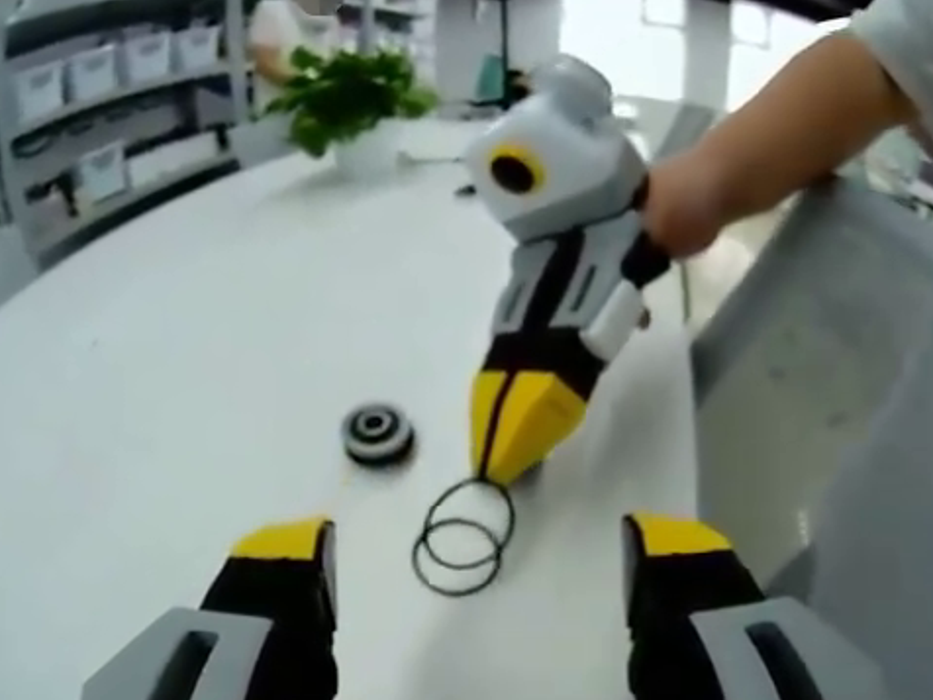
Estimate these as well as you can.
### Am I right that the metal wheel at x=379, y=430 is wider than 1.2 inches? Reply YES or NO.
YES.

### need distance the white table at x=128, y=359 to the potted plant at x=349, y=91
Around 24.5 inches, point to point.

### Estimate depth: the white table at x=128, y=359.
12.3 inches.

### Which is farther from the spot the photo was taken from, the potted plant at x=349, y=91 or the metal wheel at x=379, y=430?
I think the potted plant.

